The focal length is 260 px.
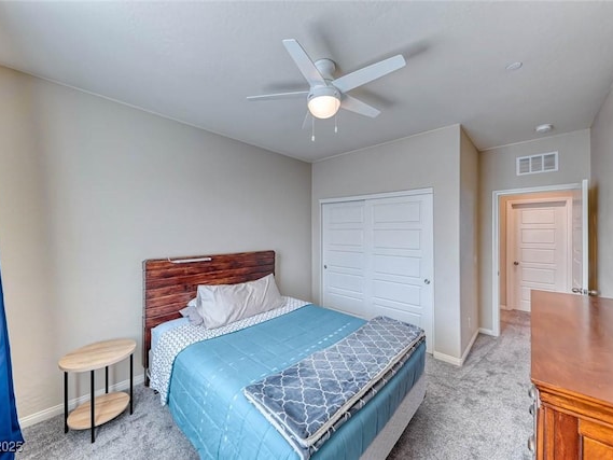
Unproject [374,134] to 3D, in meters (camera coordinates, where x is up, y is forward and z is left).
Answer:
(1.16, 3.11, -0.82)

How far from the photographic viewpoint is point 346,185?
3872 millimetres

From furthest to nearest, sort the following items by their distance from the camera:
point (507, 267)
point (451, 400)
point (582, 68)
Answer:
point (507, 267)
point (451, 400)
point (582, 68)

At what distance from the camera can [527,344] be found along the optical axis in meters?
3.32

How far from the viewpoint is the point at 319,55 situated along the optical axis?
66.6 inches

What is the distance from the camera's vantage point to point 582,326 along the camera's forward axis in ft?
3.65

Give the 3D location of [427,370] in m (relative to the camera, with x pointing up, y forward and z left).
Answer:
(-1.51, 2.78, -1.30)

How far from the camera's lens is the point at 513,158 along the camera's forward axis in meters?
3.45

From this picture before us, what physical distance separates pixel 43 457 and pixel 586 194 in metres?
4.62

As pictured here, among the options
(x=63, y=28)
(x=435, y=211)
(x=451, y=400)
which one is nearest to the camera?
(x=63, y=28)

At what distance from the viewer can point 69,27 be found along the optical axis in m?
1.50

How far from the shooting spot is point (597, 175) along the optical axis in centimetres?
258

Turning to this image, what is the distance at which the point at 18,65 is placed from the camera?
185 centimetres

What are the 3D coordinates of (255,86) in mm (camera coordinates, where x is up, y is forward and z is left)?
(1144, 2061, 405)

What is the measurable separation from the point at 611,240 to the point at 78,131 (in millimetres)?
4426

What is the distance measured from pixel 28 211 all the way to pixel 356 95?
272 centimetres

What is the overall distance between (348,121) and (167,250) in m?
2.32

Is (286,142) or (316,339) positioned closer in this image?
(316,339)

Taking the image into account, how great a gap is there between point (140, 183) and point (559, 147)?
4737 millimetres

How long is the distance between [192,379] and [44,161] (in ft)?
6.62

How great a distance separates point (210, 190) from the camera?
3006 mm

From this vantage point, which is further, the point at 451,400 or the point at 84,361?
the point at 451,400

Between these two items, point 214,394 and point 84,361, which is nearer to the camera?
point 214,394
